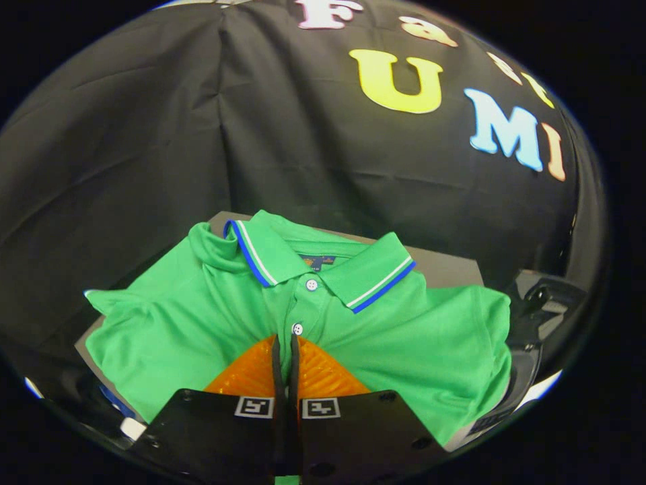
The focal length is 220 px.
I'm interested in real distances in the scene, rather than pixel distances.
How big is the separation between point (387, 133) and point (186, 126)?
2.061 ft

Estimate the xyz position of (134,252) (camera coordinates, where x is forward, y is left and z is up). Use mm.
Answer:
(479, 558, -29)

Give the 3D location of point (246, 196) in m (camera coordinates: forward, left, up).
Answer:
(0.770, 0.279, 0.201)

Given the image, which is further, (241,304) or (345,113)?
(345,113)

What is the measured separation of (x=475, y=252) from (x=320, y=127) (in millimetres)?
792

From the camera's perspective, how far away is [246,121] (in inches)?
23.36

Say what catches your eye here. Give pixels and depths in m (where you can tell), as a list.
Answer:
- black cloth wall [138, 148]: 0.383 m
- green polo shirt [408, 337]

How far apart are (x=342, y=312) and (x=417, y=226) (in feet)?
2.265

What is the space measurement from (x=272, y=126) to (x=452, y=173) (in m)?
0.632

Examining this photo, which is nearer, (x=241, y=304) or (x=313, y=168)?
(x=241, y=304)

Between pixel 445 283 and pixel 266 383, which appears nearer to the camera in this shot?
pixel 266 383

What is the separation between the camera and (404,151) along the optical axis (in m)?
0.640

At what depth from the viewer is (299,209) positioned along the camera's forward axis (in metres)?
0.810

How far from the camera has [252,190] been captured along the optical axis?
75.8 centimetres

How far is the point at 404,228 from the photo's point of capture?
781mm

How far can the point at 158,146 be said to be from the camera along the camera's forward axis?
433 millimetres

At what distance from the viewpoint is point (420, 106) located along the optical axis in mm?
539

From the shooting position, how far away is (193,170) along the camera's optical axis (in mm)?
569
